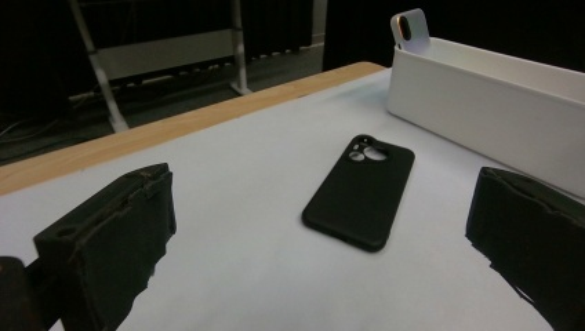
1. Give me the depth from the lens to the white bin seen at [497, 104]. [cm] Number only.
32.7
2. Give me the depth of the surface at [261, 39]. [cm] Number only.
234.4
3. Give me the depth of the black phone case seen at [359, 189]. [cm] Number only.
29.9
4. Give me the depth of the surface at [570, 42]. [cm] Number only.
80.5
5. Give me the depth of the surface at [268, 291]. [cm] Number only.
22.2
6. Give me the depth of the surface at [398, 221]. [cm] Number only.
28.0
